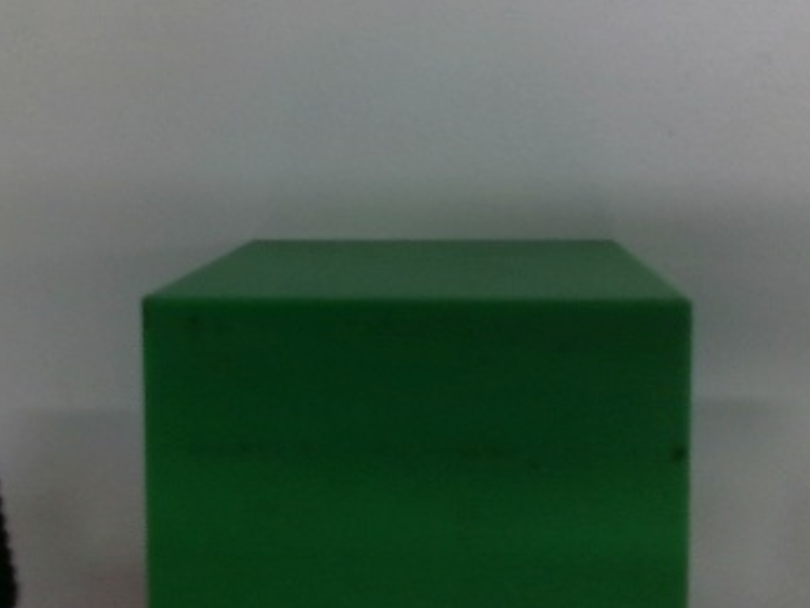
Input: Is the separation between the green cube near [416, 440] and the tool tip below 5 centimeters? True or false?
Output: true
